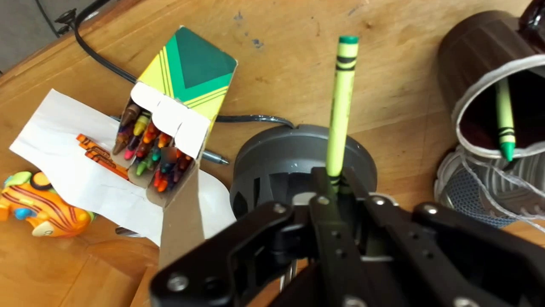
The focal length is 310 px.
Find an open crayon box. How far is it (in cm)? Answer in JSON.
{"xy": [204, 72], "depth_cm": 24.3}
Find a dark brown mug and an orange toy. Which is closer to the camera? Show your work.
Dark brown mug: pixel (481, 55), depth ≈ 19.0 cm
Orange toy: pixel (47, 209), depth ≈ 43.5 cm
Comparison: 19.0 < 43.5
Closer: dark brown mug
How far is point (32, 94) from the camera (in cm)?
34.7
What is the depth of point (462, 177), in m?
0.297
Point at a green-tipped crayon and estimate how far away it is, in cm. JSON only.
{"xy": [504, 111], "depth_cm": 19.7}
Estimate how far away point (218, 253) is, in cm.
9.5
